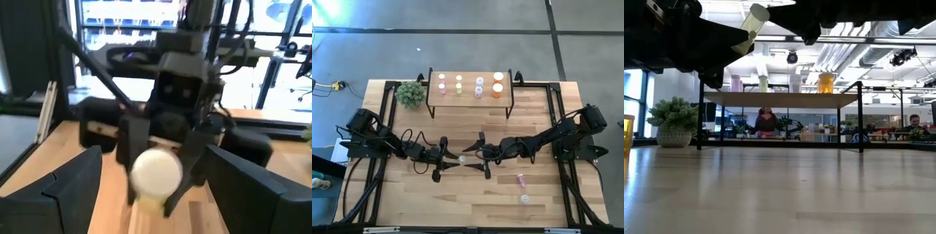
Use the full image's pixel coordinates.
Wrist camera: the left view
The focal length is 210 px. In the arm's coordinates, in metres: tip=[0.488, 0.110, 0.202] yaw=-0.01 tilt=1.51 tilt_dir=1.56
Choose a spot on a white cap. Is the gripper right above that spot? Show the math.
White cap: pixel (155, 172)
Spot straight below the gripper: (154, 166)
Error right in the image ≈ 0.001 m
Error up in the image ≈ -0.002 m
Image right, in the arm's axes = (cos(yaw), sin(yaw)) = (cos(-0.01), sin(-0.01)) = (1.000, -0.010)
Image up, in the arm's axes = (-sin(yaw), cos(yaw)) = (0.010, 1.000)
Move = error right · image right + error up · image up = 0.001 · (1.000, -0.010) + (-0.002) · (0.010, 1.000) = (0.001, -0.002) m
Target = tip + move = (0.488, 0.110) + (0.001, -0.002) = (0.489, 0.108) m
Distance to move = √(0.001² + (-0.002)²) = 0.002 m
Lined up (within 0.02 m)? 0.002 < 0.02, so yes
